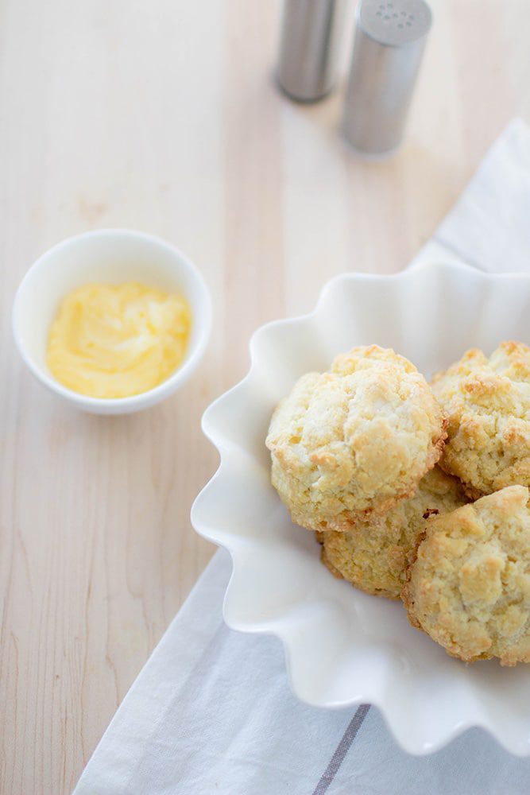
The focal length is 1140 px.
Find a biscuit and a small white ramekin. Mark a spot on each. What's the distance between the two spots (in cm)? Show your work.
Biscuit: at (353, 439), depth ≈ 40.5 cm
Small white ramekin: at (110, 269), depth ≈ 50.3 cm
Offset across the image ≈ 12.2 cm
Depth offset = 50.3 - 40.5 = 9.8 cm
Distance = sqrt(offset across the image^2 + depth offset^2) = sqrt(12.2^2 + 9.8^2) = 15.6 cm
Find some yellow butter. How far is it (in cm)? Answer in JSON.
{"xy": [117, 339], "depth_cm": 48.4}
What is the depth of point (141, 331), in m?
0.49
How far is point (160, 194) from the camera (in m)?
0.56
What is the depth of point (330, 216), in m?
0.55
